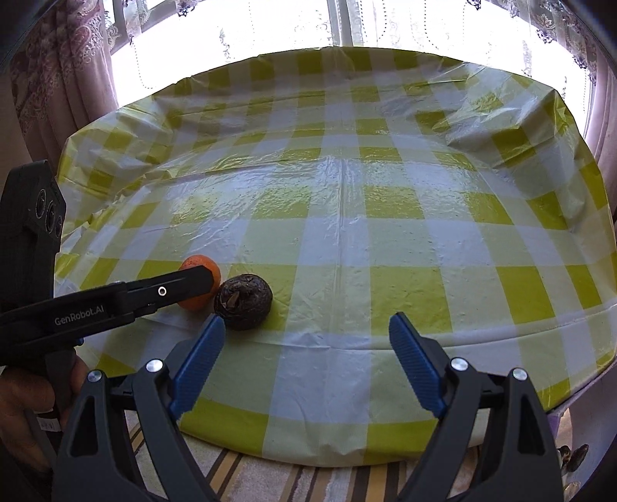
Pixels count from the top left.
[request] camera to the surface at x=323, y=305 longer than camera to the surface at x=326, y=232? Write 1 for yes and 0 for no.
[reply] 0
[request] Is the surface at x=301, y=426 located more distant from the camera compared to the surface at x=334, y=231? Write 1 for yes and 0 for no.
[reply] 0
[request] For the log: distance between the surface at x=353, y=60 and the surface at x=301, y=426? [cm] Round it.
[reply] They're about 62 cm apart.
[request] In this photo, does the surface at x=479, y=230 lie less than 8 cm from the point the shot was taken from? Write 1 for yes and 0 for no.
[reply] 0
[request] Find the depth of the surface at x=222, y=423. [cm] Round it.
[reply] It's 11 cm away.
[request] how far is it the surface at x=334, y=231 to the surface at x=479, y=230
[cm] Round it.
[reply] Somewhere around 14 cm.
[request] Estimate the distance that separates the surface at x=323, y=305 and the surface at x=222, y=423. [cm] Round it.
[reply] About 10 cm, straight-line.
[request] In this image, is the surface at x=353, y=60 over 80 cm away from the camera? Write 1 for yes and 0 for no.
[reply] 0
